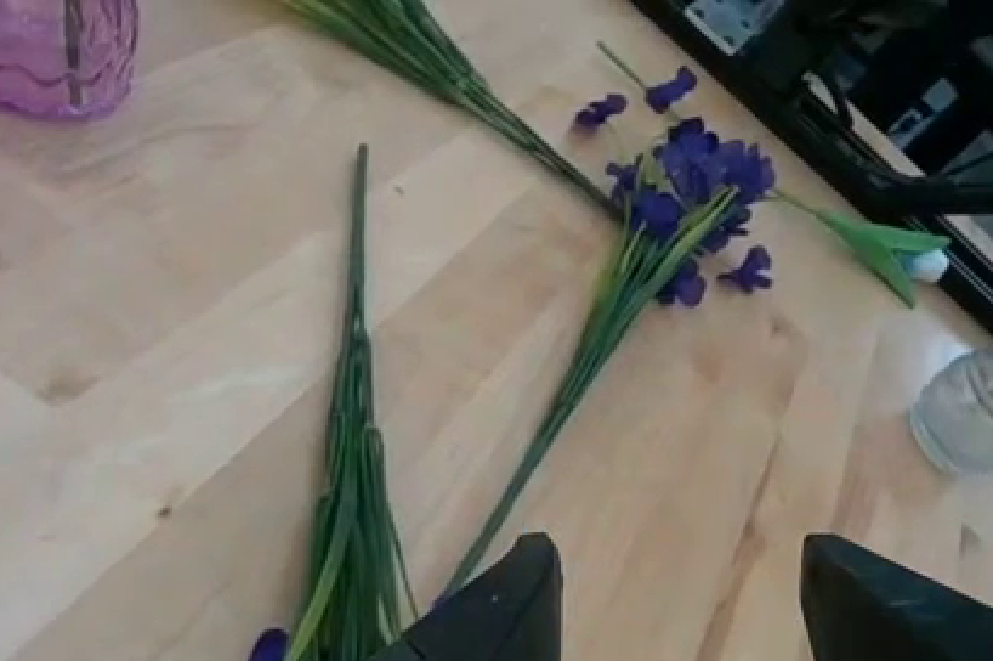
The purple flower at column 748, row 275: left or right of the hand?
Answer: right
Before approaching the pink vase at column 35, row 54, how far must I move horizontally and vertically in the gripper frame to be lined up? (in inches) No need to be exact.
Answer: 8 inches left, 4 inches up
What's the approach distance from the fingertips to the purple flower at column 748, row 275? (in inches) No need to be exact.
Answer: 15 inches
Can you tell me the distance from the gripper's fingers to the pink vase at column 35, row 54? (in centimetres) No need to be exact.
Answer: 30 centimetres
